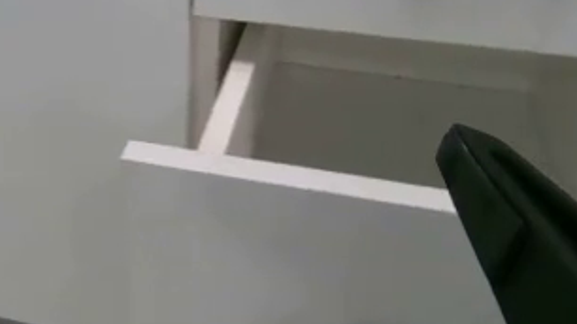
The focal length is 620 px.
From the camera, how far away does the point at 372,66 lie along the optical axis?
705 mm

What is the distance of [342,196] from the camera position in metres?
0.299

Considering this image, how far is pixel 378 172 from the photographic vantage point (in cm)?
60.5

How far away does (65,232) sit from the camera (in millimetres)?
573

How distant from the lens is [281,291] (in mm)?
342

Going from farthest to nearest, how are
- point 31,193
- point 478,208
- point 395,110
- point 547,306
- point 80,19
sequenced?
point 395,110
point 31,193
point 80,19
point 478,208
point 547,306

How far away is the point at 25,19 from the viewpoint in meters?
0.450

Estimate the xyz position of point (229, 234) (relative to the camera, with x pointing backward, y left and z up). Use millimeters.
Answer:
(-322, 32, -38)

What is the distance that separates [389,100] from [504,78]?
0.126 meters

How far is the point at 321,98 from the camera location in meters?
0.666

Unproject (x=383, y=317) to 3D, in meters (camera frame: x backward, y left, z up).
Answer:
(-0.344, -0.049, -0.084)

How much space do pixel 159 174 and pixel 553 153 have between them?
457 mm

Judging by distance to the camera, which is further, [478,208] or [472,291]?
[472,291]

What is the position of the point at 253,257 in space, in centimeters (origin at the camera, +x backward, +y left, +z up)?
(-32.9, 2.0, -5.1)

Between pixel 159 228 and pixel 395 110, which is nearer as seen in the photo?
pixel 159 228

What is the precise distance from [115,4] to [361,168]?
27.8 cm

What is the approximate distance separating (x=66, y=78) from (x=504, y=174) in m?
0.422

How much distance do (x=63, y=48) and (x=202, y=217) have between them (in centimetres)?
22.9

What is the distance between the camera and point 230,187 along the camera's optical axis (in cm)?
30.3

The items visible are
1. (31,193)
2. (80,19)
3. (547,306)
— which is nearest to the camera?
(547,306)

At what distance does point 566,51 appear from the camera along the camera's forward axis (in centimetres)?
43.9

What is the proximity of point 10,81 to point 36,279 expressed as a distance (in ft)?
0.781

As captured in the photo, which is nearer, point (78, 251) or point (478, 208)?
point (478, 208)
